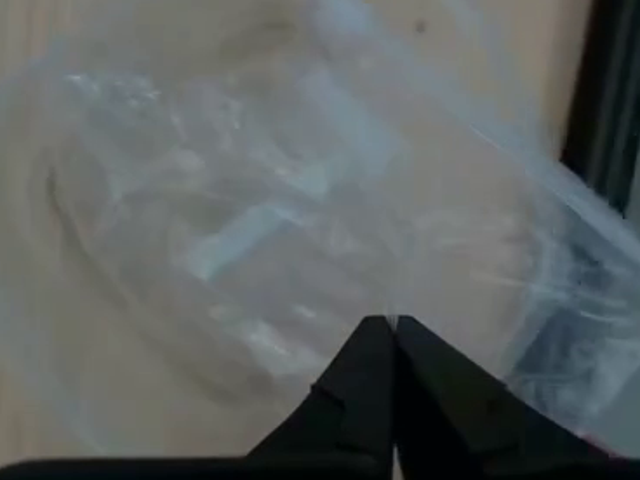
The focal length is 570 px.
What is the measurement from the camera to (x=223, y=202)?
8.57 inches

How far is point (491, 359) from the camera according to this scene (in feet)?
0.92

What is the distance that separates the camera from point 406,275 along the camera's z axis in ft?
0.84

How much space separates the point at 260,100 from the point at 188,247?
6.2 centimetres

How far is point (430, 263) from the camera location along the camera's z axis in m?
0.26

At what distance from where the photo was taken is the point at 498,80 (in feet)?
0.85

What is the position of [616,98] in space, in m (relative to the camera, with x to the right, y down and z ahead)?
(0.142, -0.068, 0.266)

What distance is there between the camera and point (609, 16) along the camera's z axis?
26.7 centimetres

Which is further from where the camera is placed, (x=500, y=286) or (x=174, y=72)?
(x=500, y=286)

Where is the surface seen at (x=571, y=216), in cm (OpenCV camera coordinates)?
(12.8, -1.2, 28.4)

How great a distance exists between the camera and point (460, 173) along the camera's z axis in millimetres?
258

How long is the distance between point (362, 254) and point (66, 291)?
117 mm

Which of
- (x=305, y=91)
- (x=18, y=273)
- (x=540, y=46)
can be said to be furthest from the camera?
(x=540, y=46)

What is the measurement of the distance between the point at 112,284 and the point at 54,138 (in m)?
0.05

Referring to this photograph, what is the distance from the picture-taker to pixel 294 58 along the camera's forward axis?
220 mm

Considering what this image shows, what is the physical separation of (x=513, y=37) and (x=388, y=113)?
2.95 inches

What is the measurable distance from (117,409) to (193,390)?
0.094 feet

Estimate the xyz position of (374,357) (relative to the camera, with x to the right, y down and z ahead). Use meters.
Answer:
(0.008, 0.018, 0.085)

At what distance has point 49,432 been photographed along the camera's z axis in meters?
0.20

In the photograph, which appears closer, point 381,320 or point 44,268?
point 381,320

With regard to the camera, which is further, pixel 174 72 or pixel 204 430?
pixel 204 430

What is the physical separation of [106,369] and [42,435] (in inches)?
1.24

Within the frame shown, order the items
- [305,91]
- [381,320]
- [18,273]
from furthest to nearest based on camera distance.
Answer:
[305,91] → [18,273] → [381,320]
